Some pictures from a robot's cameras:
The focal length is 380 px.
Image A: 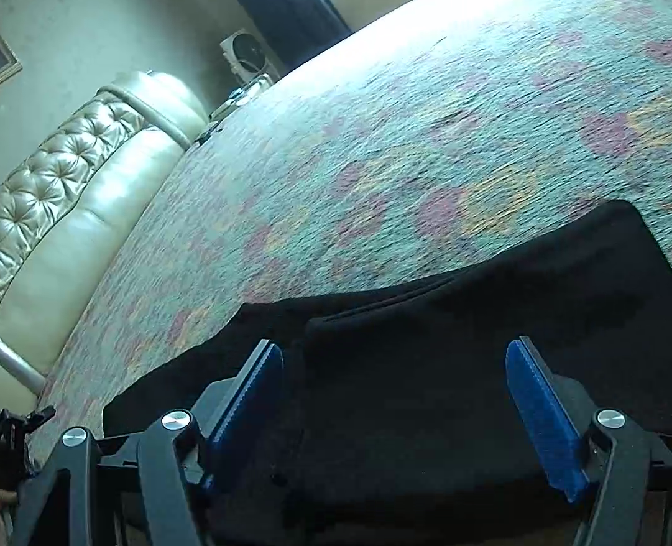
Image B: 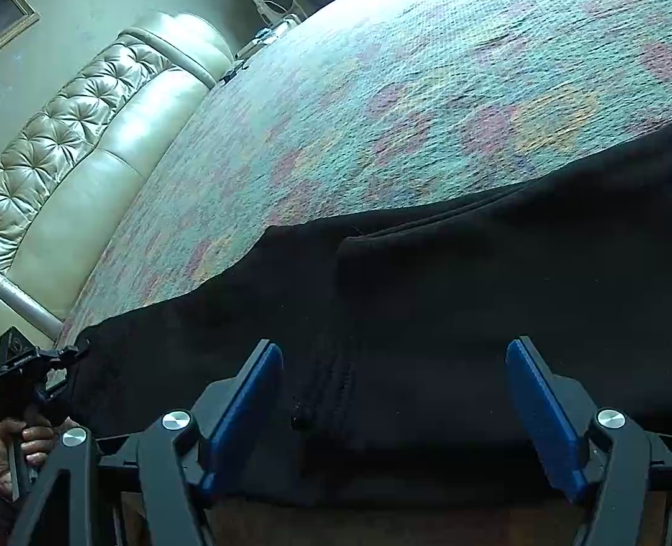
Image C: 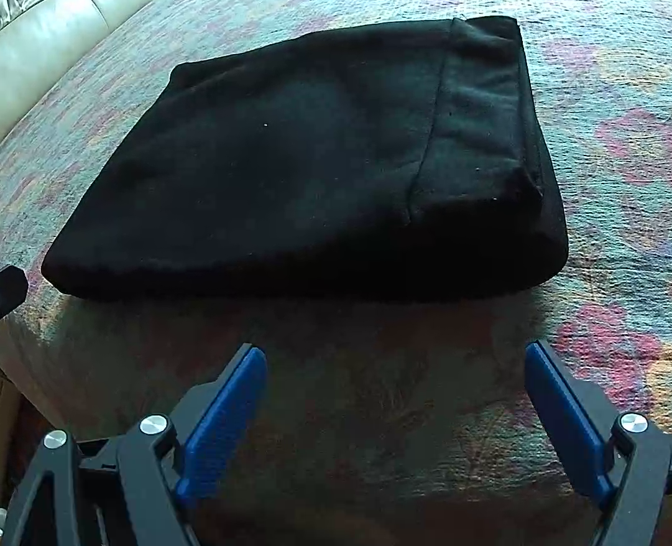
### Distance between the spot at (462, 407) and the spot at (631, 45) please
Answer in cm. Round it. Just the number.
38

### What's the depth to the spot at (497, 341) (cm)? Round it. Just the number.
16

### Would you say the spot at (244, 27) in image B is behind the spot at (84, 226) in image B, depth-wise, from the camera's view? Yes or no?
yes

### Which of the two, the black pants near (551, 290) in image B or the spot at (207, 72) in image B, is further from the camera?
spot at (207, 72) in image B

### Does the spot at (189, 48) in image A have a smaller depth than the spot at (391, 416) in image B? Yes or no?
no

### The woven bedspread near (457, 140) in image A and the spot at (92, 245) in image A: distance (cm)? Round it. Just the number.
130

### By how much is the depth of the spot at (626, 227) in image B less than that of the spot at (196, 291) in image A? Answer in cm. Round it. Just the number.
46

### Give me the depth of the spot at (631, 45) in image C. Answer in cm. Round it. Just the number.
24

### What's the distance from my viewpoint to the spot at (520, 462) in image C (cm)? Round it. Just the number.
13

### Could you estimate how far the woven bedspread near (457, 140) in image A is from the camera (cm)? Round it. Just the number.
42

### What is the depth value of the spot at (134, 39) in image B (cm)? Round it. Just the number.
135

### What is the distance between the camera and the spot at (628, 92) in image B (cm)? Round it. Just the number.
22

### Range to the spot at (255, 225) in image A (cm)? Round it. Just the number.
61

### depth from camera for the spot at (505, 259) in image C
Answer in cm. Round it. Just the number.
14

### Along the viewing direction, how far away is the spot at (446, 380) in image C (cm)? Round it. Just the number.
16

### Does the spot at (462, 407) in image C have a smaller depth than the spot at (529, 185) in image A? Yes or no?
yes

